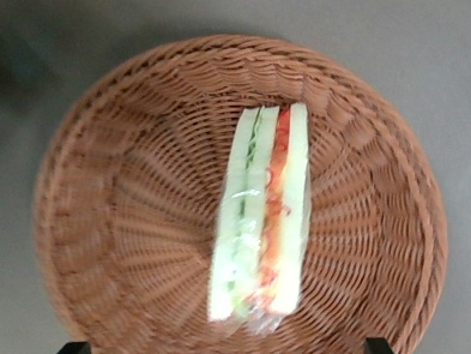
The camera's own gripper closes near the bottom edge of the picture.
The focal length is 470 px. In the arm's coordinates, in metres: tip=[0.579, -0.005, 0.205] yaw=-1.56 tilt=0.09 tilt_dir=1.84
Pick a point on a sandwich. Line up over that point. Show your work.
Sandwich: at (261, 214)
Where the gripper would land: (285, 249)
Error right in the image ≈ -0.015 m
Error up in the image ≈ 0.017 m
Image right, in the arm's axes = (cos(yaw), sin(yaw)) = (cos(-1.56), sin(-1.56)) = (0.011, -1.000)
Image up, in the arm's axes = (-sin(yaw), cos(yaw)) = (1.000, 0.011)
Move = error right × image right + error up × image up = -0.015 × (0.011, -1.000) + 0.017 × (1.000, 0.011) = (0.017, 0.015) m
New position = tip + move = (0.579, -0.005) + (0.017, 0.015) = (0.596, 0.010) m
Distance to move = √(0.017² + 0.015²) = 0.023 m
Lined up already (within 0.02 m)? 0.023 ≥ 0.02, so no
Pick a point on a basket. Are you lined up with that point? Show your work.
Basket: at (133, 256)
Where the gripper would land: (285, 249)
Error right in the image ≈ -0.134 m
Error up in the image ≈ -0.042 m
Image right, in the arm's axes = (cos(yaw), sin(yaw)) = (cos(-1.56), sin(-1.56)) = (0.011, -1.000)
Image up, in the arm's axes = (-sin(yaw), cos(yaw)) = (1.000, 0.011)
Move = error right × image right + error up × image up = -0.134 × (0.011, -1.000) + (-0.042) × (1.000, 0.011) = (-0.043, 0.134) m
New position = tip + move = (0.579, -0.005) + (-0.043, 0.134) = (0.536, 0.129) m
Distance to move = √((-0.043)² + 0.134²) = 0.141 m
Lined up (within 0.02 m)? 0.141 ≥ 0.02, so no
